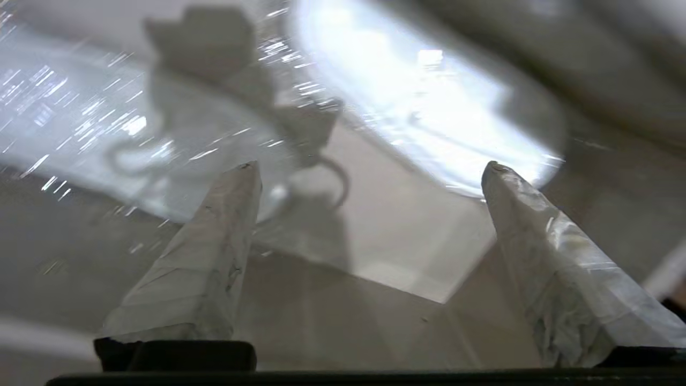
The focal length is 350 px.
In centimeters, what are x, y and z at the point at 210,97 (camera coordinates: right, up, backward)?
(-10.3, 7.6, -26.7)

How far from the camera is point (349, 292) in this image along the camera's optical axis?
1.057 feet

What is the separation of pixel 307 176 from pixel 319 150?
0.085 ft

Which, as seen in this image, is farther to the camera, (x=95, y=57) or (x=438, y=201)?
(x=438, y=201)

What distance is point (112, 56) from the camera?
24.2 cm

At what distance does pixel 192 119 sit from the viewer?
26.9cm

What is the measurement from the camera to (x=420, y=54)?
25.9cm

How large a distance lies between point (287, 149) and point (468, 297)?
0.269 meters

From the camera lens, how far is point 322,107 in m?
0.284

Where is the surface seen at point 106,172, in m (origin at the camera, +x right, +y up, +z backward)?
(-0.186, 0.018, -0.267)

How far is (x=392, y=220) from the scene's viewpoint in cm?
34.6

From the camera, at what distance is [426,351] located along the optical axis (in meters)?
0.309

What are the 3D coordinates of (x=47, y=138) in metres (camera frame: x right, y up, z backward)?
(-0.217, 0.042, -0.249)

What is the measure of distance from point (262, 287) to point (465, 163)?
0.675 feet

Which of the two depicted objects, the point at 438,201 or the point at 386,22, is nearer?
the point at 386,22

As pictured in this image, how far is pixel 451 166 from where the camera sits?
314mm

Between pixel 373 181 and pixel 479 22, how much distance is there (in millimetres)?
153

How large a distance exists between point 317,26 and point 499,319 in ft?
1.093

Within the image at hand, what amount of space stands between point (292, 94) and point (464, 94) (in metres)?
0.140

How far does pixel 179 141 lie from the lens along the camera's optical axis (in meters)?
0.272
